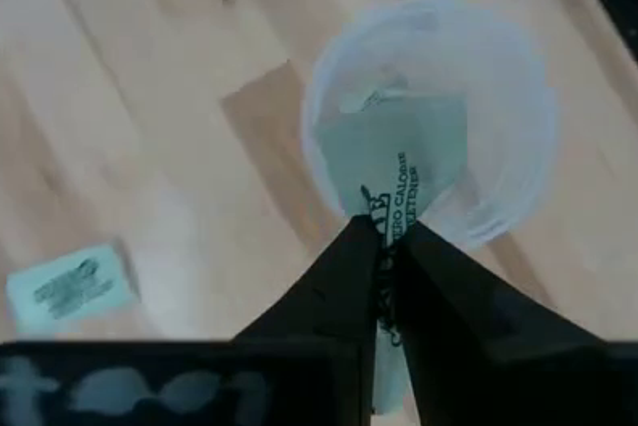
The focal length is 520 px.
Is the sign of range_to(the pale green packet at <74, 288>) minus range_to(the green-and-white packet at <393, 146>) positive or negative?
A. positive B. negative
A. positive
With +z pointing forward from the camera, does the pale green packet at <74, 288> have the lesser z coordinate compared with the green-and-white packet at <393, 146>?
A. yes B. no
B. no
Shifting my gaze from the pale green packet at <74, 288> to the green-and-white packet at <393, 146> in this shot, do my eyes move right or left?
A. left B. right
B. right
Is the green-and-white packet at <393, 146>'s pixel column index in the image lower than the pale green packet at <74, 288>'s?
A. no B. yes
A. no
